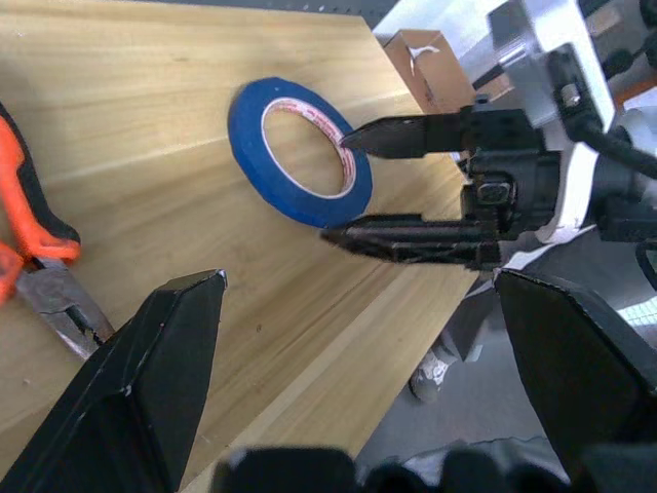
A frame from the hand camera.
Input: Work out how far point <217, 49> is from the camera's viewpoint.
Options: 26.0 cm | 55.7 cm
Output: 26.0 cm
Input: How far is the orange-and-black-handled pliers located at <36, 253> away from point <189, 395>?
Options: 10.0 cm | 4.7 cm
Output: 10.0 cm
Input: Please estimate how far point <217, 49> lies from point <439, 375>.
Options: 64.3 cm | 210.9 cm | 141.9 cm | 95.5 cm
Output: 95.5 cm
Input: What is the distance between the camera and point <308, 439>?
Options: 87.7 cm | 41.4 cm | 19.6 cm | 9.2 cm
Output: 19.6 cm
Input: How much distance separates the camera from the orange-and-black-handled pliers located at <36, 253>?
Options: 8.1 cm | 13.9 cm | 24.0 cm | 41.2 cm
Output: 13.9 cm
